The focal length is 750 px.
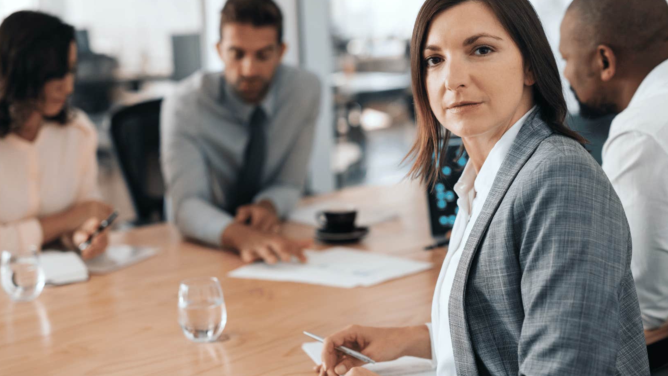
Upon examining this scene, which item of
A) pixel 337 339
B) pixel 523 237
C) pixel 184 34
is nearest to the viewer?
pixel 523 237

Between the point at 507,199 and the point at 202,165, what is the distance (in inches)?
65.7

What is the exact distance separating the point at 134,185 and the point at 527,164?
2.14 m

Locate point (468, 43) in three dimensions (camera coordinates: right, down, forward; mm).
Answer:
(201, -216, 1123)

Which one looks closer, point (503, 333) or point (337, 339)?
point (503, 333)

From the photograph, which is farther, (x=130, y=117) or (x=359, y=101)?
(x=359, y=101)

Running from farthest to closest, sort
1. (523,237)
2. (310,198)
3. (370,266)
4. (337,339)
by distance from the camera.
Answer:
1. (310,198)
2. (370,266)
3. (337,339)
4. (523,237)

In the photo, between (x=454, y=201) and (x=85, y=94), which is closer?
(x=454, y=201)

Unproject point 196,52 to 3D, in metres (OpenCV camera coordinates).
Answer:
(-0.84, -0.84, 4.62)

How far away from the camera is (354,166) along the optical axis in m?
5.34

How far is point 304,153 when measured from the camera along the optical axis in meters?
2.86

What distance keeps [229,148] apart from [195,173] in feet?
0.68

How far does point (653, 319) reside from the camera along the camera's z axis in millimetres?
1551

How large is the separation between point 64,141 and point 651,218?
1.73 m

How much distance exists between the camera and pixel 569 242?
96cm

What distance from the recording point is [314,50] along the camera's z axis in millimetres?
4156

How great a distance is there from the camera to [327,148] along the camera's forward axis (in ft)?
14.2

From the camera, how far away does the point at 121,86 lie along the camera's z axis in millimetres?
5172

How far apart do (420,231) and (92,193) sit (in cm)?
108

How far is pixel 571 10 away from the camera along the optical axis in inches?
68.7

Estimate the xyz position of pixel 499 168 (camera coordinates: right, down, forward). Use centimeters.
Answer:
(25, -3, 112)

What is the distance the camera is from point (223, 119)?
8.77 ft

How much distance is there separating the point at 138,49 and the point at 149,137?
2262 millimetres
